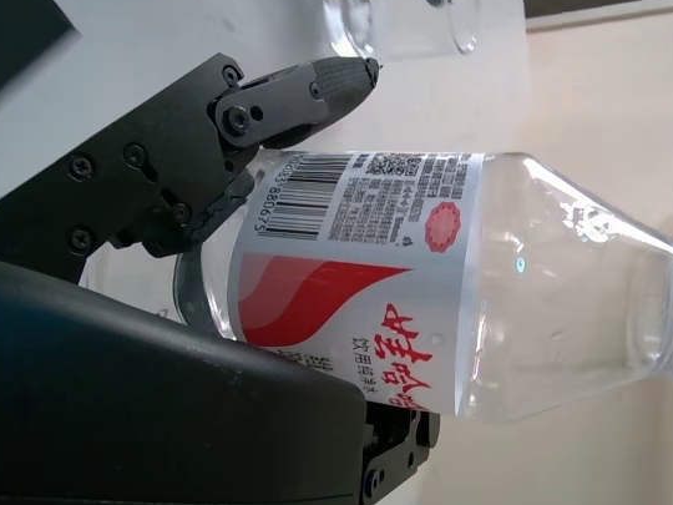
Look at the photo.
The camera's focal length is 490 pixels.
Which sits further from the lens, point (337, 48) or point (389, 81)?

point (389, 81)

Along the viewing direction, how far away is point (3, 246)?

6.4 cm

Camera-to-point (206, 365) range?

6.2 cm

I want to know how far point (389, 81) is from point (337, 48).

10.1 cm

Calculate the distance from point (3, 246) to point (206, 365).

3.2 cm

